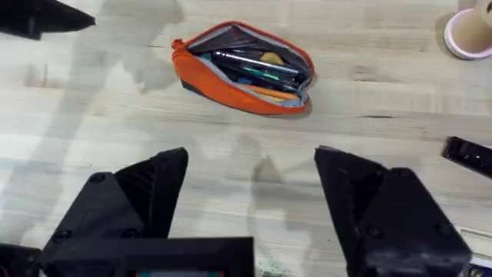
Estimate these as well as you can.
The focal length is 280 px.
Find the true width of the bag @ x=241, y=70.
A. 23 cm
B. 12 cm
C. 45 cm
D. 6 cm
Answer: B. 12 cm
Compute the real length of the bag @ x=241, y=70.
A. 79 cm
B. 22 cm
C. 42 cm
D. 11 cm
Answer: B. 22 cm
How far do you reckon the bag @ x=241, y=70 is from the pink cup @ x=470, y=31?
A. 58 cm
B. 99 cm
C. 20 cm
D. 34 cm
Answer: D. 34 cm
